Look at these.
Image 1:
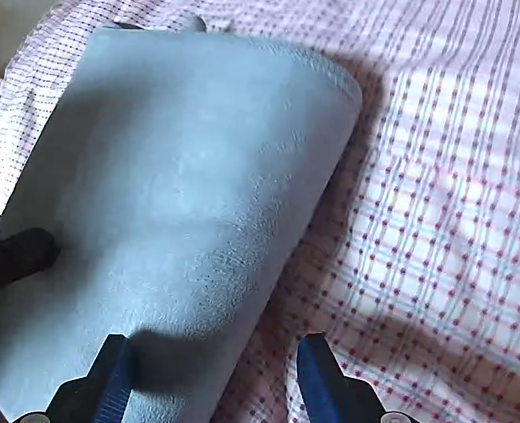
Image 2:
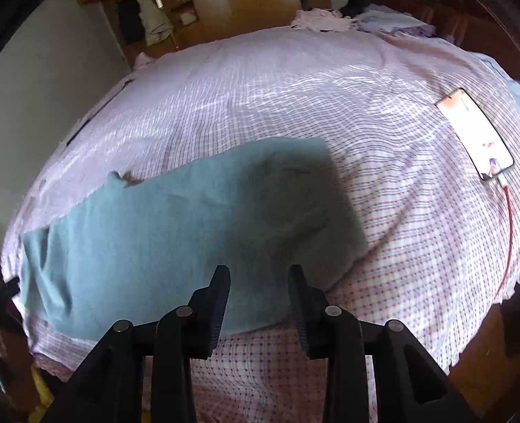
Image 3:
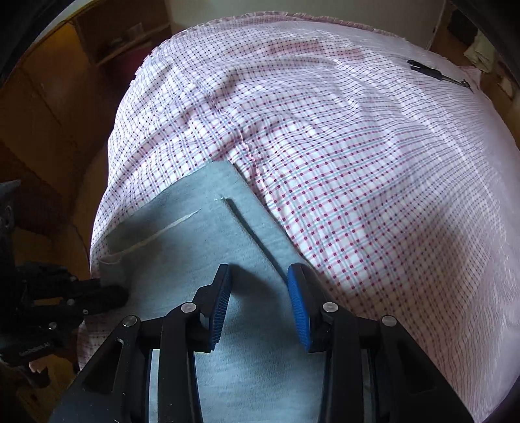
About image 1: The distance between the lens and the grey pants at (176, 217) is 13.2 centimeters.
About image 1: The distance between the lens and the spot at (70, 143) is 16.9 centimeters.
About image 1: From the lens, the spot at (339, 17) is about 17.4 centimeters away.
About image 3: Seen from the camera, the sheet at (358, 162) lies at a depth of 12.9 centimeters.
